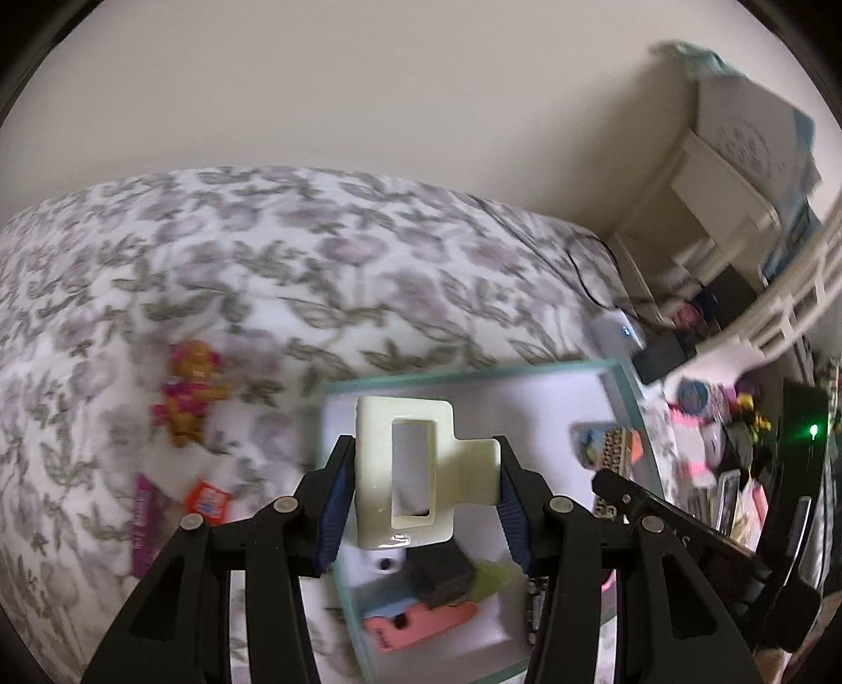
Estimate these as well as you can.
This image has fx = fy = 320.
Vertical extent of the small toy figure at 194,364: 4.5 cm.
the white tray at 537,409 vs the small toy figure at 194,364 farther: The white tray.
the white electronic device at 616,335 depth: 32.0 cm.
